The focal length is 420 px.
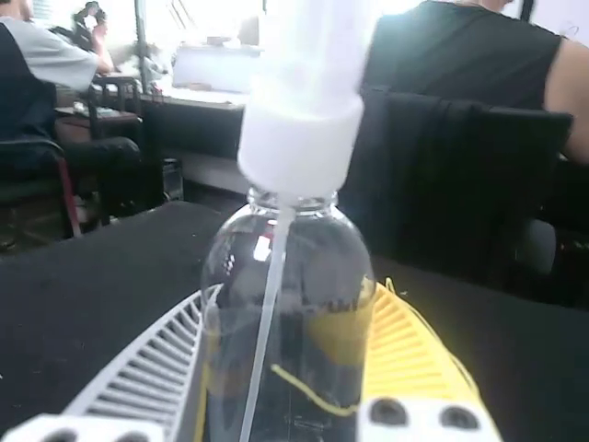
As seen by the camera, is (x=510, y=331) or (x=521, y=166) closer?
(x=510, y=331)

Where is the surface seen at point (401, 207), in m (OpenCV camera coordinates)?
(0.170, -0.011, 0.605)

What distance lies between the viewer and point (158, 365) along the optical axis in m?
0.092

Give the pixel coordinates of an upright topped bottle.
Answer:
(276, 250)

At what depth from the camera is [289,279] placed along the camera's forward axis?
0.085 meters

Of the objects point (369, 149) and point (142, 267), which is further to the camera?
point (369, 149)

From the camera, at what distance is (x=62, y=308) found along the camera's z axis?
0.313 m

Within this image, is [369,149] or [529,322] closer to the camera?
[529,322]

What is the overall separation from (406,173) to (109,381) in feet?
1.784

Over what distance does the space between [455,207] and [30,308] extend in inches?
20.76

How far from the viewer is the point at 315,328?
87 mm

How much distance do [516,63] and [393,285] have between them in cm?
40.6

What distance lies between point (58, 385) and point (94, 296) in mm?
89

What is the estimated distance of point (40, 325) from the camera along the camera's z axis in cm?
29.4

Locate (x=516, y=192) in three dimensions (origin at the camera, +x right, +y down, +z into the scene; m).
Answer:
(0.324, -0.031, 0.584)

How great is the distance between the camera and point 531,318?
35.4cm

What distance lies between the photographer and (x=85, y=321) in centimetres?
30.4

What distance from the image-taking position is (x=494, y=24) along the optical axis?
604 millimetres
